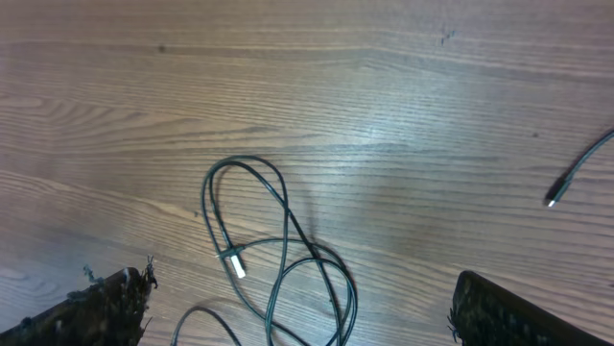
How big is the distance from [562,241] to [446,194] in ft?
0.38

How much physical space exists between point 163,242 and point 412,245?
1.072ft

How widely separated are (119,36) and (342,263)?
1.425 feet

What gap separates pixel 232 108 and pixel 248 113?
2.4cm

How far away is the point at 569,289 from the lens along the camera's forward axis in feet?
1.00

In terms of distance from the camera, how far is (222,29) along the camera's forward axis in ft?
1.29

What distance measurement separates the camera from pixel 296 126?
1.226 ft

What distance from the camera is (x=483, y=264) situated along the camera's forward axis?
0.33 m

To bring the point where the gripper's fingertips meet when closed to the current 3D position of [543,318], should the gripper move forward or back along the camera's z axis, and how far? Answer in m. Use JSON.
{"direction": "back", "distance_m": 0.030}

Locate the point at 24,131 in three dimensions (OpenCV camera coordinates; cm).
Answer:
(-44.7, -6.4, 49.3)

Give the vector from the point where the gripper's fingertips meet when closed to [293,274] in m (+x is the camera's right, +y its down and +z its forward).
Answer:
(-0.014, 0.092, 0.288)

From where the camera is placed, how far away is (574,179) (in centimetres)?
30.1

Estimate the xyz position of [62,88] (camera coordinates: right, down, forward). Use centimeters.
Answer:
(-36.6, -12.5, 46.8)

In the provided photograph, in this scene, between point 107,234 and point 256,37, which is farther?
point 107,234

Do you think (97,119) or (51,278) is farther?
(51,278)

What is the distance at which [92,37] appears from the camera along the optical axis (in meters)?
0.45

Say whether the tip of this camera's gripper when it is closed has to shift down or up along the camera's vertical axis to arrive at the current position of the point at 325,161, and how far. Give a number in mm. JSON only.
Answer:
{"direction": "up", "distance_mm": 46}

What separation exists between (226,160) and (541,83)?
354 millimetres

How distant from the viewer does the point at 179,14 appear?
409 mm

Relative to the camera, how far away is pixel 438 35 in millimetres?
328

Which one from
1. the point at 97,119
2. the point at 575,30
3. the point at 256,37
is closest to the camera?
the point at 575,30

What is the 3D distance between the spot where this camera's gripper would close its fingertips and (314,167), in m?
0.28

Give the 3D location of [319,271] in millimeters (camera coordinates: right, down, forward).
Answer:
(19, 119, 370)

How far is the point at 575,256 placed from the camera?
0.30 m

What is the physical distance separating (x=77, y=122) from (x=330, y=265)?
42.6cm

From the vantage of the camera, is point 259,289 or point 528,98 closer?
point 528,98

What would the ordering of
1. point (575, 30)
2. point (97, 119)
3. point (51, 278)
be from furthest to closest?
point (51, 278)
point (97, 119)
point (575, 30)
